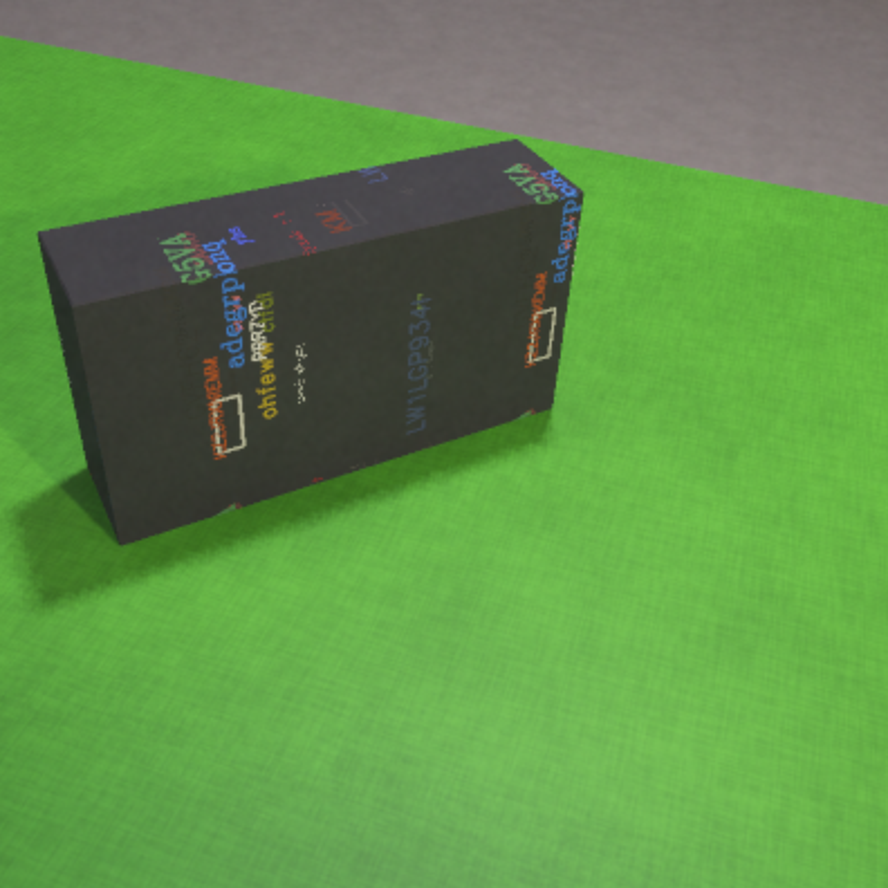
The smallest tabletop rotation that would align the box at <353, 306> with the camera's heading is 59°.
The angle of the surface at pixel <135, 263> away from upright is 90°.
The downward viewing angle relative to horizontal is 41°.
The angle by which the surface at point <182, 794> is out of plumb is 90°.
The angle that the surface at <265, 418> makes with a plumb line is 0°.
